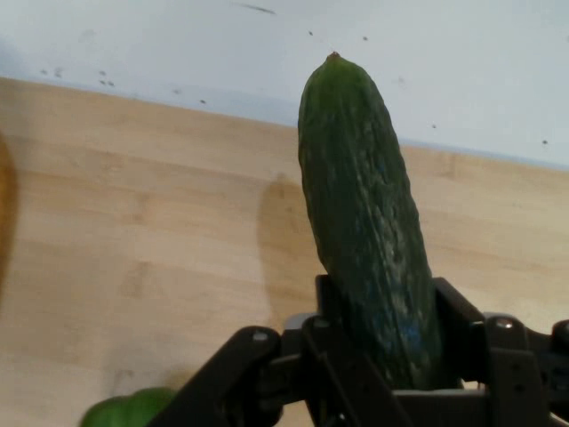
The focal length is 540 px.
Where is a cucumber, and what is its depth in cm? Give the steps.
Pixel: (356, 187)
Opposite edges: (315, 240), (418, 213)
Span in the image = √((418 - 315)² + (240 - 213)²) = 106 px
True span ≈ 3.2 cm
Distance from the camera = focal length · true span / span in the image = 540 · 3.2 / 106 = 16.3 cm
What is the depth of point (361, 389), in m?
0.104
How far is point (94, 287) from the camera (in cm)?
35.7
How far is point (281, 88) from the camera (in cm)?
41.8
